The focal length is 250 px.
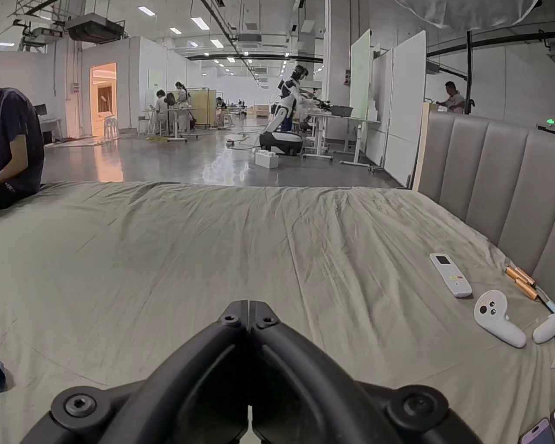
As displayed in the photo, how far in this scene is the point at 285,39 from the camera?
596.3 centimetres

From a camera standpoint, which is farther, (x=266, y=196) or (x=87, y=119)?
(x=87, y=119)

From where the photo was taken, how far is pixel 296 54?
6.024 m

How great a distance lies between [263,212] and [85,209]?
560 mm

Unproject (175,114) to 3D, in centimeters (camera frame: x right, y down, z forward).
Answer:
(-244.7, -259.0, 518.9)

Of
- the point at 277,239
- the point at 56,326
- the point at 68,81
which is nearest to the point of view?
the point at 56,326

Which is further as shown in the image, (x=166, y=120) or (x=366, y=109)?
(x=166, y=120)

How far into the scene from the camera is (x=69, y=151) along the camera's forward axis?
4089mm

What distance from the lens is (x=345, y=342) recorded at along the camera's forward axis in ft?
1.055

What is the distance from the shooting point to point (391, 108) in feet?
9.354

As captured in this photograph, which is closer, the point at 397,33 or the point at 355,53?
the point at 355,53

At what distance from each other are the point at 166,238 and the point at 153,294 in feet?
0.627

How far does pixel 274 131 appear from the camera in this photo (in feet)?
12.717

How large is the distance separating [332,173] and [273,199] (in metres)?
2.467

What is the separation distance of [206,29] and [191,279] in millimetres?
8055

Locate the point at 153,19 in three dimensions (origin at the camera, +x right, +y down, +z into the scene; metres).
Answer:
(-3.533, -5.917, 4.892)

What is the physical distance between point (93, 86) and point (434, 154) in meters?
8.271

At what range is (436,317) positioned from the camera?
35.3 cm

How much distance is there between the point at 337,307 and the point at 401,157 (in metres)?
2.814

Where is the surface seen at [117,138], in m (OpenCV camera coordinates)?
(-4.188, -2.150, 5.278)

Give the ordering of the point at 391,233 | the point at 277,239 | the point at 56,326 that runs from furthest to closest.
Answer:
the point at 391,233 → the point at 277,239 → the point at 56,326

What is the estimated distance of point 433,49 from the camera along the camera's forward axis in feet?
19.992

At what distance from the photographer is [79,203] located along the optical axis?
650 millimetres
